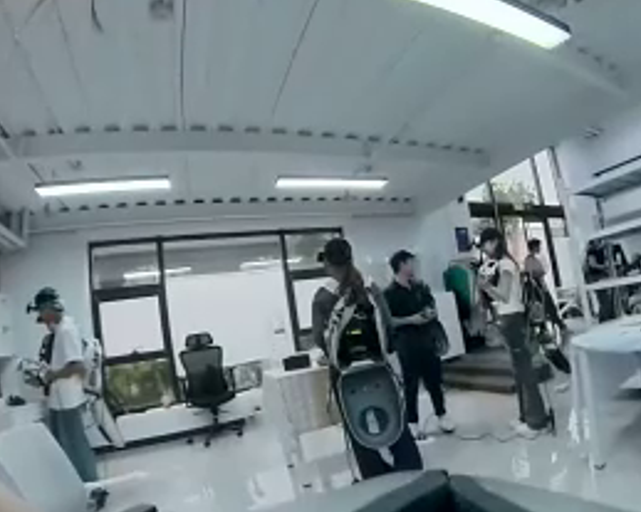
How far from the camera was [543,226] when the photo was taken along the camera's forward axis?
12.957 ft

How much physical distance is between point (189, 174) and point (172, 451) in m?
2.54

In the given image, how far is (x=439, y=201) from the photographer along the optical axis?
4.17 m

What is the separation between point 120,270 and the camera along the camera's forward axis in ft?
13.80

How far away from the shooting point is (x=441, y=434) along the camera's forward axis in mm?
2475

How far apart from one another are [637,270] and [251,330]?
144.24 inches

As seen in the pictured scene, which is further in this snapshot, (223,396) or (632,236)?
(223,396)

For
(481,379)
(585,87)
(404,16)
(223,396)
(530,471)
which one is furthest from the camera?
(223,396)

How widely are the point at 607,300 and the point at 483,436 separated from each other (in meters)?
1.33

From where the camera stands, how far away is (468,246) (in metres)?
4.24

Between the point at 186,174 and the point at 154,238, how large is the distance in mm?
1066

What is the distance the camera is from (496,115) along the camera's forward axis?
9.517 ft

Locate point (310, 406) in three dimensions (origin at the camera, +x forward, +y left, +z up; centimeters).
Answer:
(230.8, 9.5, -94.3)

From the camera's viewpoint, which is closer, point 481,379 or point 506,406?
point 506,406

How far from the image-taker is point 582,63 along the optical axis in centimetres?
198.2

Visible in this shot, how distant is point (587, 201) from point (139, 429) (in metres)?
4.73

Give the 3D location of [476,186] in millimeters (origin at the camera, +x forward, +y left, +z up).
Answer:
(3848, -1679, 799)

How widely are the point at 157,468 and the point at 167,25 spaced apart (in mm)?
3107

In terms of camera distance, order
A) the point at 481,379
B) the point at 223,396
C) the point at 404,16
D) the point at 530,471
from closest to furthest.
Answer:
1. the point at 530,471
2. the point at 404,16
3. the point at 481,379
4. the point at 223,396

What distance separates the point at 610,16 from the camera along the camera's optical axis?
5.321ft

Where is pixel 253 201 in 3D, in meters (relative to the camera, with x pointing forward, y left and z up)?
(4.350, 0.754, 0.605)

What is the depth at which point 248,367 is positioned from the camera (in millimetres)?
4040

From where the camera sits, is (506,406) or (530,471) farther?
(506,406)
